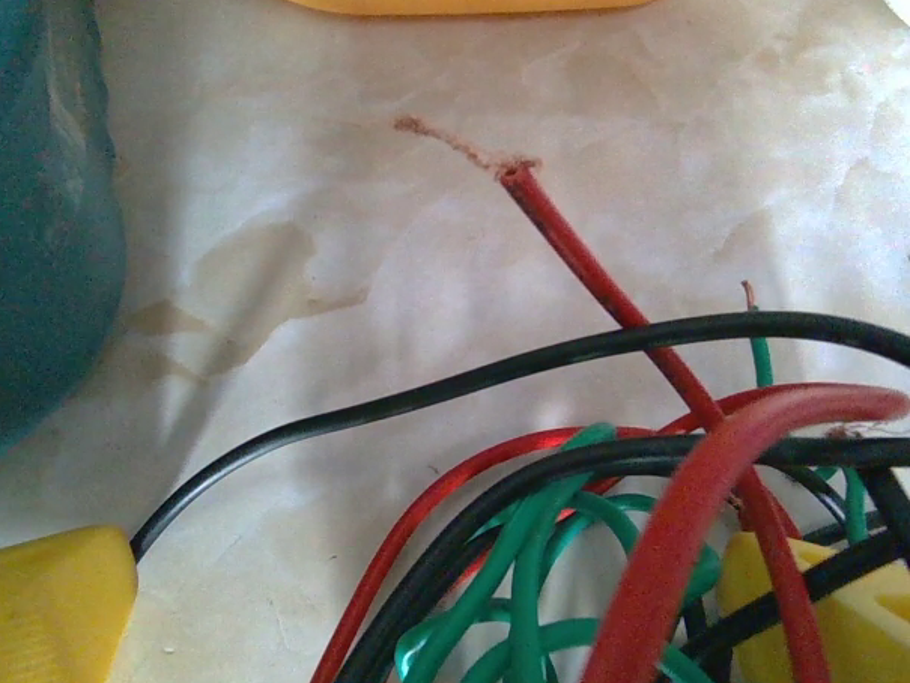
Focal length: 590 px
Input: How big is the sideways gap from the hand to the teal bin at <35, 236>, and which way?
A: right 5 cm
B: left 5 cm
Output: B: left 5 cm
